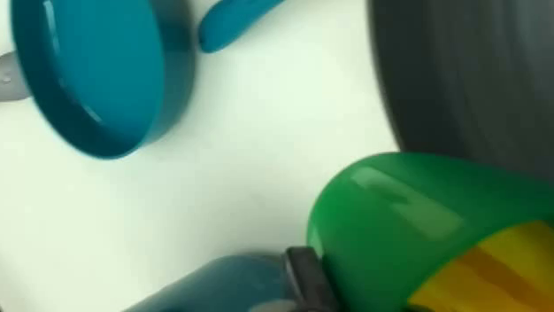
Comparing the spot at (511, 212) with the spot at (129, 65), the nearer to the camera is the spot at (511, 212).
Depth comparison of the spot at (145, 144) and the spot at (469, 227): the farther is the spot at (145, 144).
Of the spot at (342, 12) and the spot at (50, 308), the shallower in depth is the spot at (342, 12).
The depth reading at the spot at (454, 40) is 22.5cm.
